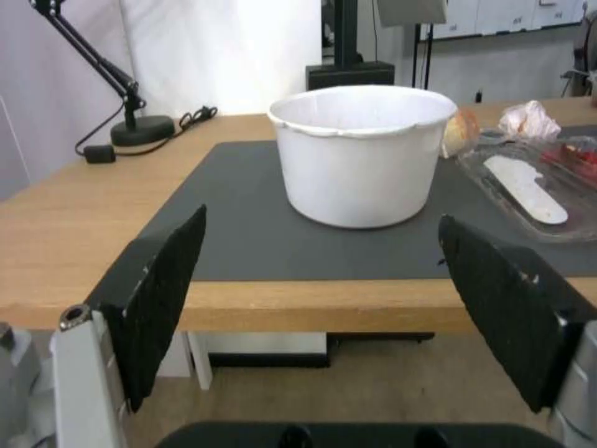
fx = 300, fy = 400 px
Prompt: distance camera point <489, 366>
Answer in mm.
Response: Somewhere near 1216 millimetres.

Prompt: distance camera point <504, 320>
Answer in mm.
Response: Somewhere near 89 millimetres.

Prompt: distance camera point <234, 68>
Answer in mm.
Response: Somewhere near 822 millimetres.

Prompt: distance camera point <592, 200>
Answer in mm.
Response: Somewhere near 354 millimetres.

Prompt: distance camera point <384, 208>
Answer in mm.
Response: Somewhere near 329 millimetres.

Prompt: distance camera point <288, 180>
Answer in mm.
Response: Somewhere near 364 millimetres.

